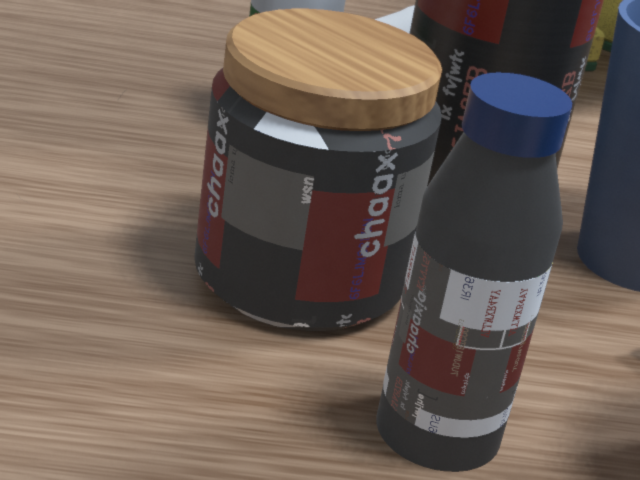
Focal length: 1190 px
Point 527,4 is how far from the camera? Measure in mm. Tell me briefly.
492mm or so.
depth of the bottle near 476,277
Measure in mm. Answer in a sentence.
It's 356mm away.
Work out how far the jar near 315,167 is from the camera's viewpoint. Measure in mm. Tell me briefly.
Somewhere near 409mm.
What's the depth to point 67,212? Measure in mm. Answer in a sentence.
It's roughly 500mm from the lens.
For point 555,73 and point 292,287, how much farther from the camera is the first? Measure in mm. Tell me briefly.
Around 79mm deeper.
